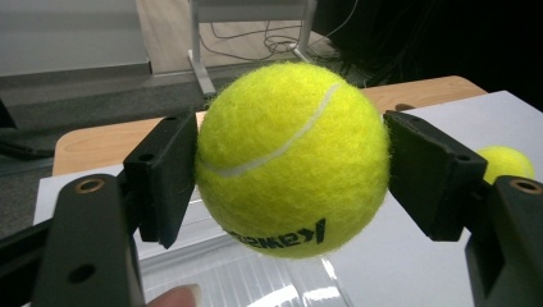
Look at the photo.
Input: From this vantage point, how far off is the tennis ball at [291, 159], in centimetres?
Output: about 8 cm
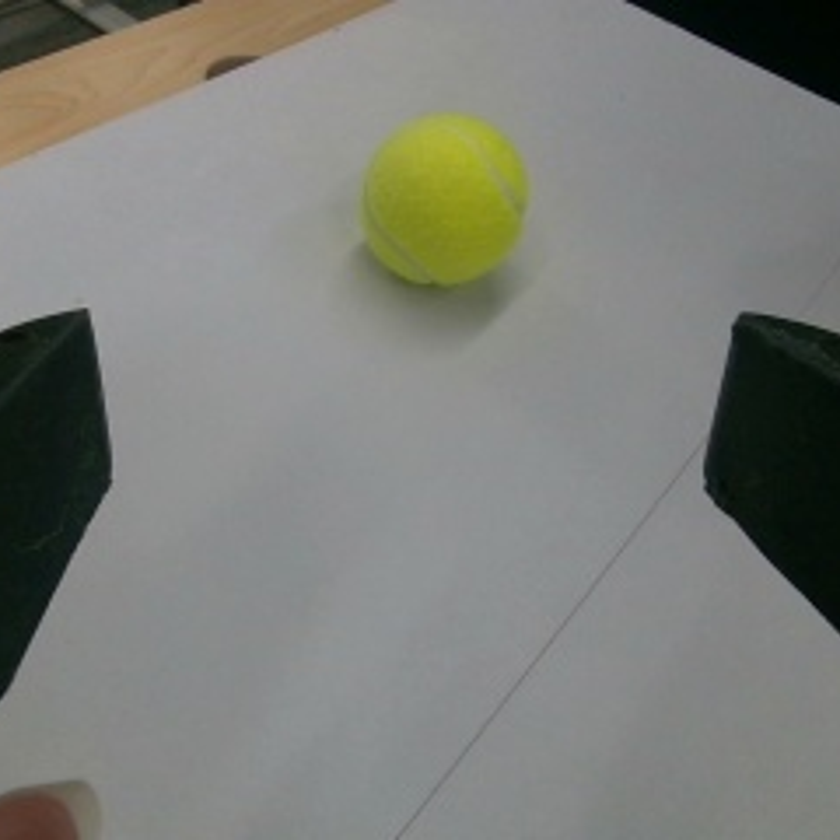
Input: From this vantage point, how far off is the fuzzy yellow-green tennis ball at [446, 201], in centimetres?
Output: about 28 cm
